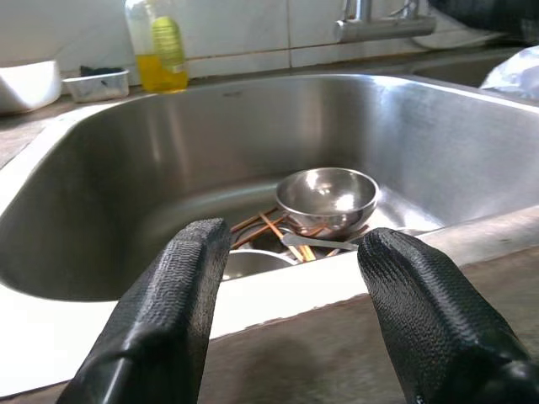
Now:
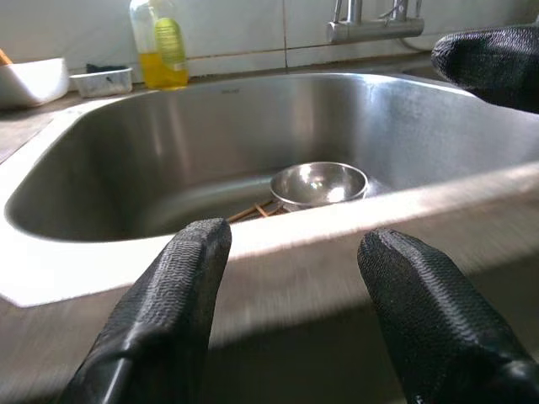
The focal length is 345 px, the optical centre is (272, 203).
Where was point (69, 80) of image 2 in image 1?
[61, 84]
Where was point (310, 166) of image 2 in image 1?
[317, 171]
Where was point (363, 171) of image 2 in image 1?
[373, 178]
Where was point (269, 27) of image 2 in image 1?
[272, 26]
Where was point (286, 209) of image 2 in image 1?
[292, 219]
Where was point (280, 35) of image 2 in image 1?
[284, 35]
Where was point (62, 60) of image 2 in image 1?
[54, 62]
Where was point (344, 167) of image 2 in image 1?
[352, 173]
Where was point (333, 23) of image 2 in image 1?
[341, 22]
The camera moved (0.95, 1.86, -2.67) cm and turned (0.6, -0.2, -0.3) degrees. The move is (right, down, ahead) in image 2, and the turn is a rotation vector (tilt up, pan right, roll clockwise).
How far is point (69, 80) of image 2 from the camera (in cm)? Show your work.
In image 1: (61, 84)
Lens distortion: small
Corrected for the turn = (61, 84) rotated by (-0.6, 0.2, 0.3) degrees = (64, 87)
Disparity in y = 87 − 80 = 7 px, too small to triangulate
Depth by eye ≈ 50.3 cm
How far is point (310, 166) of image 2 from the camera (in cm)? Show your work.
In image 1: (317, 171)
Lens distortion: small
Corrected for the turn = (317, 171) rotated by (-0.6, 0.2, 0.3) degrees = (318, 175)
Disparity in y = 175 − 166 = 9 px, too small to triangulate
Depth by eye ≈ 58.2 cm
